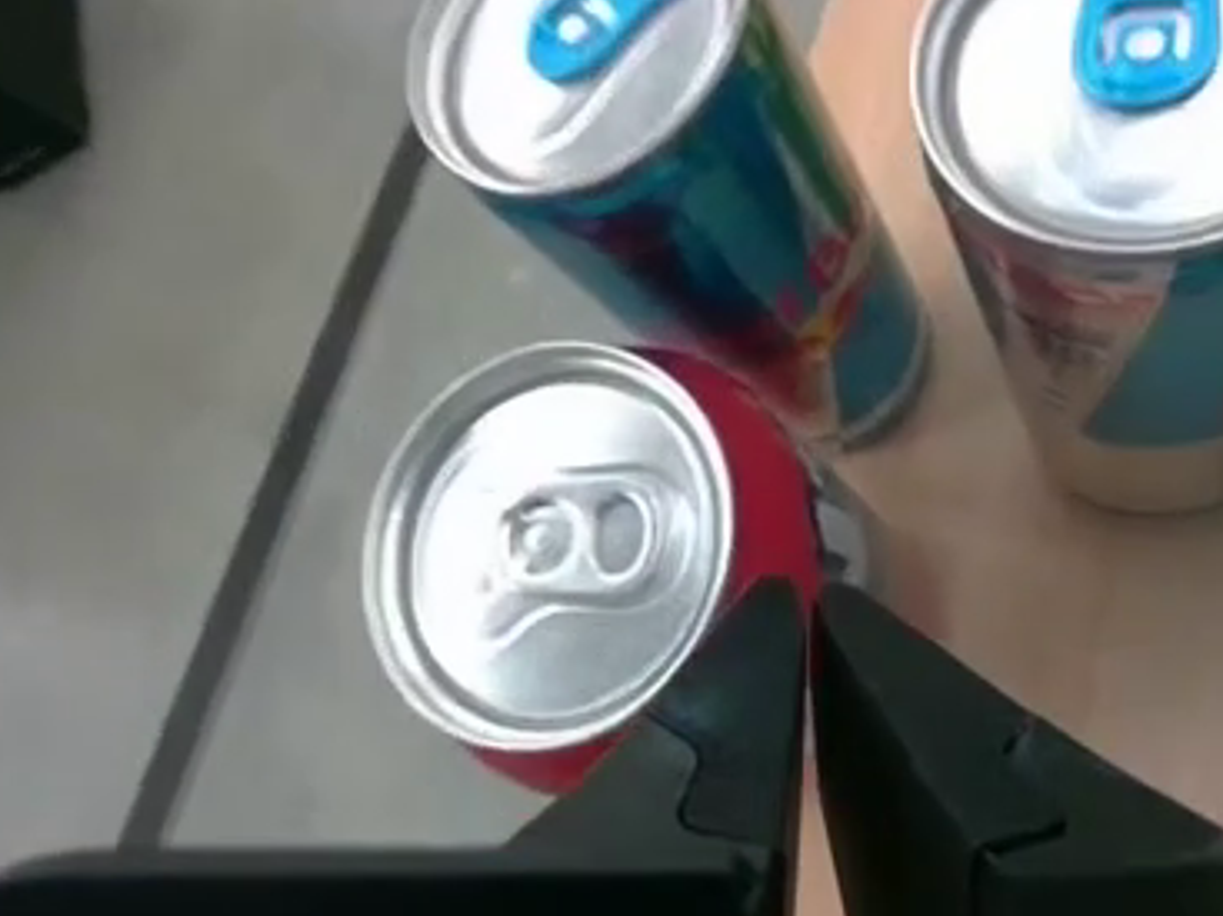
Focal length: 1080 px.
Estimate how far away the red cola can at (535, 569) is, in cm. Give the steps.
Actual span ~ 5.7 cm
Edges: (388, 670), (764, 412)
Apparent span = sqrt((764 - 388)**2 + (670 - 412)**2) = 456 px
Depth = focal length * actual span / apparent span = 1080 * 5.7 / 456 = 13.5 cm
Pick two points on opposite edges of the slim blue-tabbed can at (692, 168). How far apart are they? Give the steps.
Actual span ~ 4.6 cm
Edges: (534, 245), (819, 107)
Apparent span = sqrt((819 - 534)**2 + (245 - 107)**2) = 317 px
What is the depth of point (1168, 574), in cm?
22.1
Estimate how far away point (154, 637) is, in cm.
160.6
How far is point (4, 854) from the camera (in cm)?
159.3
